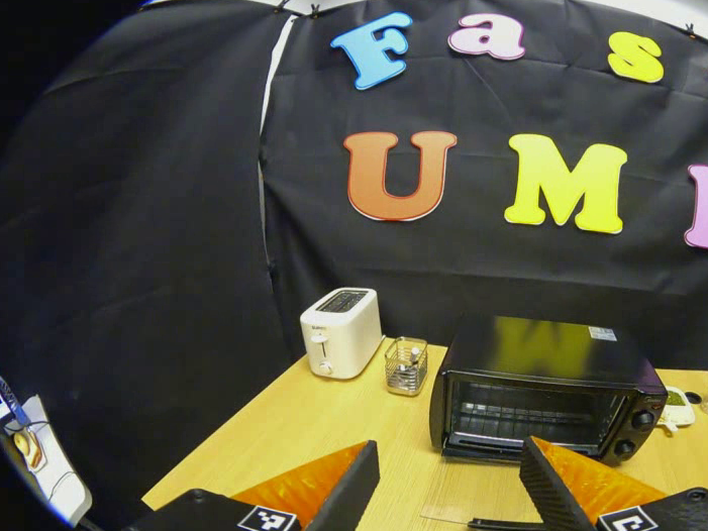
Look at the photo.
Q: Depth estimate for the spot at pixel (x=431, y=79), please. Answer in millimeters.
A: 783 millimeters
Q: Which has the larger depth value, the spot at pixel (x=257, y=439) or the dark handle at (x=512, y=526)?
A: the spot at pixel (x=257, y=439)
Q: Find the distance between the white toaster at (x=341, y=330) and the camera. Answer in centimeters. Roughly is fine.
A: 63 centimeters
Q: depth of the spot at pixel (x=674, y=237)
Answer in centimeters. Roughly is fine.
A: 56 centimeters
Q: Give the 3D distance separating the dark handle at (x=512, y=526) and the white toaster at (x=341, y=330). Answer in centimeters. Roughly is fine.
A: 49 centimeters
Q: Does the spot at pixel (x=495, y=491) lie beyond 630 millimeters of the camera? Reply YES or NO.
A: NO
